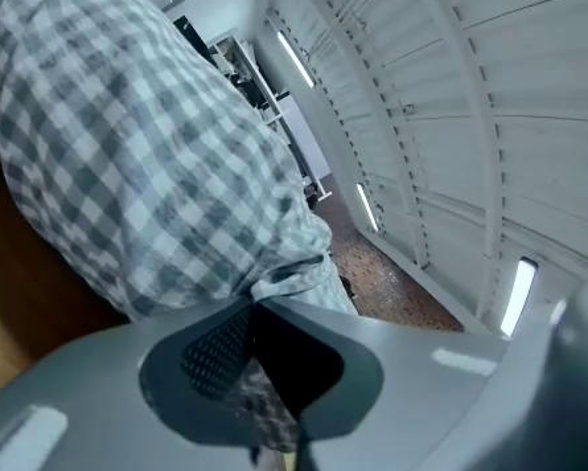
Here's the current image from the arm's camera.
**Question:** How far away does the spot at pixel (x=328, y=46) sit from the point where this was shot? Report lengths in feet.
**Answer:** 7.7 ft

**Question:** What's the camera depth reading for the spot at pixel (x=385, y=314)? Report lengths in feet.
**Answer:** 11.4 ft

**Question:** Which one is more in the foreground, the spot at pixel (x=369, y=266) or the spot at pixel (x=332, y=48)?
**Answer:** The spot at pixel (x=332, y=48)

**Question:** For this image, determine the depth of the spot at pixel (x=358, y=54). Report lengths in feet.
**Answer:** 6.9 ft

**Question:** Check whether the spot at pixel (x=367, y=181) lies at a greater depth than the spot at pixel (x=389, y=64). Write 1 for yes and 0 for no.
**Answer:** 1

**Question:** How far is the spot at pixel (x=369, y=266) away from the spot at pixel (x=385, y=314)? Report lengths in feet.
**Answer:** 3.9 ft

